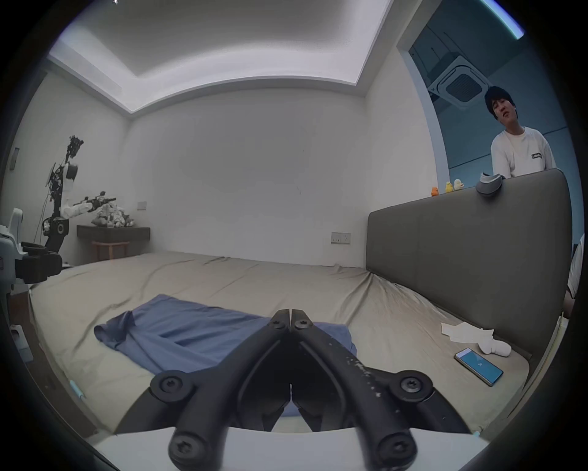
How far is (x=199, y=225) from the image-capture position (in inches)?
58.60

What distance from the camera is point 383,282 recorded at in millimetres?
979

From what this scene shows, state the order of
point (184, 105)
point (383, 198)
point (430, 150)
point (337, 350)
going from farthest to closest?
point (184, 105)
point (383, 198)
point (430, 150)
point (337, 350)

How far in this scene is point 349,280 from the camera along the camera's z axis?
1.03 m

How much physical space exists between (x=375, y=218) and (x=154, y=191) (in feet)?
7.33

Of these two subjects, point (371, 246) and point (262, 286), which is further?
point (371, 246)

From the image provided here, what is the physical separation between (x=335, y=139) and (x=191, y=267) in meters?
1.64

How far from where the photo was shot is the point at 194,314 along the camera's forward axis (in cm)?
46.9

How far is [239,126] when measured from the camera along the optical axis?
1456 millimetres

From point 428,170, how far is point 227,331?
114.1 cm

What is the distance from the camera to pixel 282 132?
146.1 centimetres

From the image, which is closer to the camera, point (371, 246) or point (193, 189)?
point (371, 246)

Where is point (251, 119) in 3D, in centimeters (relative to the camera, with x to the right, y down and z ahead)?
(-42.6, -116.4, 145.4)

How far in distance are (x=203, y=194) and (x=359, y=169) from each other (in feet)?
4.88

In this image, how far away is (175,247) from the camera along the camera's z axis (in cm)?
149.6

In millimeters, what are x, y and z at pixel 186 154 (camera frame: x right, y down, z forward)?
(-1122, -848, 1462)

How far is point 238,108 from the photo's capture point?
4.747ft

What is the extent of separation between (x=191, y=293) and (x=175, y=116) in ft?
6.94

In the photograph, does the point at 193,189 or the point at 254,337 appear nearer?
the point at 254,337

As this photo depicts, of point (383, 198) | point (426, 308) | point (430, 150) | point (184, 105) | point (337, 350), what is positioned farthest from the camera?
point (184, 105)

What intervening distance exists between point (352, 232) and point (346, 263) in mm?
283

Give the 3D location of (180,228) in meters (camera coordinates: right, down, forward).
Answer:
(-1.124, -0.075, 1.489)

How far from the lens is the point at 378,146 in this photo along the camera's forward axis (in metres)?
1.29
